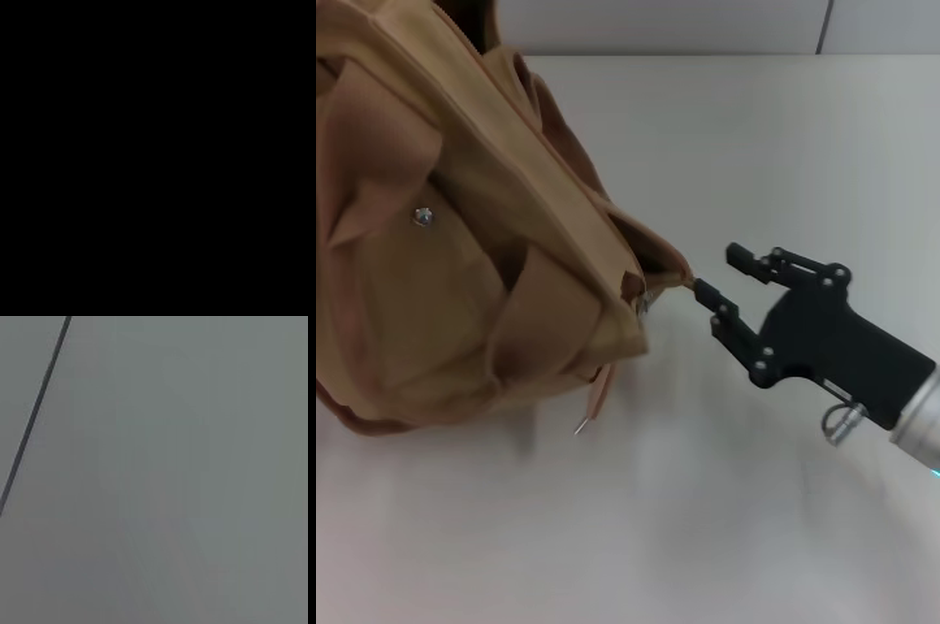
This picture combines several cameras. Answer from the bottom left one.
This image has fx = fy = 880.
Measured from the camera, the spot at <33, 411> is 52 centimeters away.
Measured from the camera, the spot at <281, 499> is 59 centimeters away.
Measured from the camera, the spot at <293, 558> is 58 centimeters away.
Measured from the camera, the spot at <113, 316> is 57 centimeters away.
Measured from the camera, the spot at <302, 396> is 61 centimeters away.
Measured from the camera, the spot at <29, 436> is 52 centimeters away.
